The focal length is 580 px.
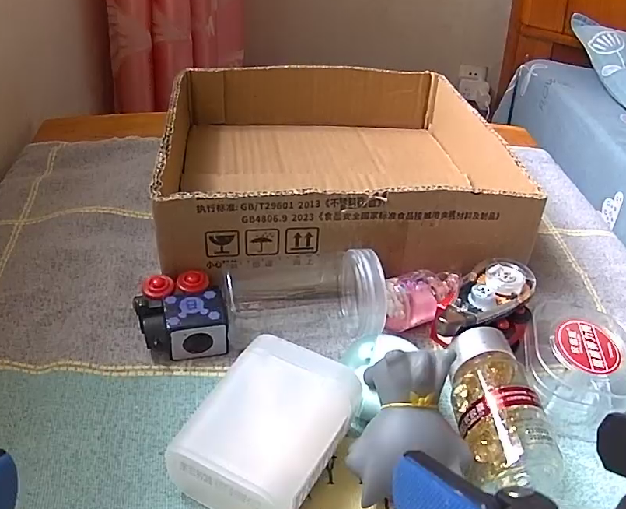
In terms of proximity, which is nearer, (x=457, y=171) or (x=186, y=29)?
(x=457, y=171)

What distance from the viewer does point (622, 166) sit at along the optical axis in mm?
937

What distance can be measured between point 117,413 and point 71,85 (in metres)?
0.565

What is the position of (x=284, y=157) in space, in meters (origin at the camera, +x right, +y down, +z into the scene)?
(-0.024, -0.085, 0.508)

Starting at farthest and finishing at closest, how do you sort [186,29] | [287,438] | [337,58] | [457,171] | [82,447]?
[337,58], [186,29], [457,171], [82,447], [287,438]

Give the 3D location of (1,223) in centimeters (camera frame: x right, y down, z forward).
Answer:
(-25.0, -3.0, 42.2)

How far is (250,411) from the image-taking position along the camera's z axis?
0.257 meters

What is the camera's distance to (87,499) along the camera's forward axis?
24.9cm

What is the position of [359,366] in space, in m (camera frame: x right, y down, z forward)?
(0.026, 0.061, 0.314)

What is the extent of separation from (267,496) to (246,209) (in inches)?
6.65

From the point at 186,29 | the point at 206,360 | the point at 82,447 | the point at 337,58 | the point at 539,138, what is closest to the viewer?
the point at 82,447

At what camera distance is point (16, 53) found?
52.4 cm

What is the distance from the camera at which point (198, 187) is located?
44.9cm

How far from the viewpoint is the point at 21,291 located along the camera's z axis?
35.7 cm

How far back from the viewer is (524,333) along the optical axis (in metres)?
0.341

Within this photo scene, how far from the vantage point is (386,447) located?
0.254 metres

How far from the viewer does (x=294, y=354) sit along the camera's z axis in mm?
286

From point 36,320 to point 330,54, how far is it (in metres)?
1.333

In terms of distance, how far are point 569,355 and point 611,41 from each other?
1.232 meters

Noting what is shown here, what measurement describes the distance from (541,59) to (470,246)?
1177 mm

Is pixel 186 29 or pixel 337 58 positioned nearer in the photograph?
pixel 186 29

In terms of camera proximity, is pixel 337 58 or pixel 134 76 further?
pixel 337 58

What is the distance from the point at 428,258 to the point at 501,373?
106 mm
